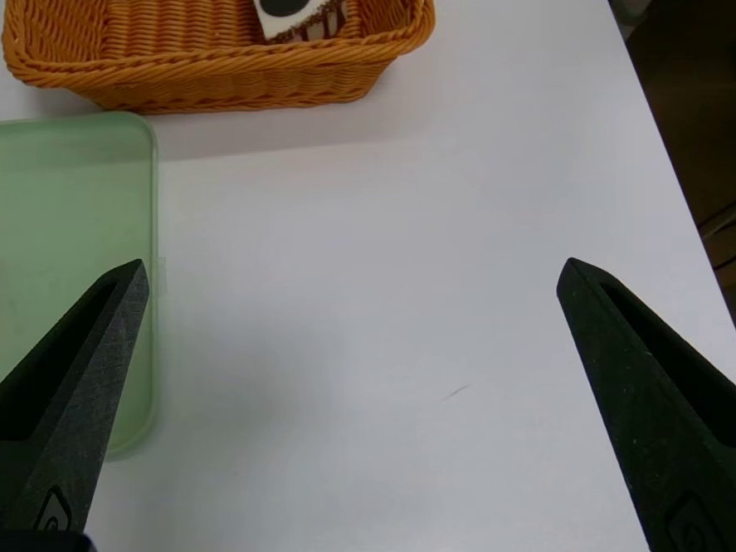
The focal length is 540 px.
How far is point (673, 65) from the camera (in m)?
1.42
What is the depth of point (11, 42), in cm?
36.5
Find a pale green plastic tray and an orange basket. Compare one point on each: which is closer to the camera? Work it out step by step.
Pale green plastic tray: pixel (58, 174), depth ≈ 42.5 cm
Orange basket: pixel (184, 56), depth ≈ 35.5 cm
Compare the depths: 35.5 < 42.5
Closer: orange basket
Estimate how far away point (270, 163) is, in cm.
42.8
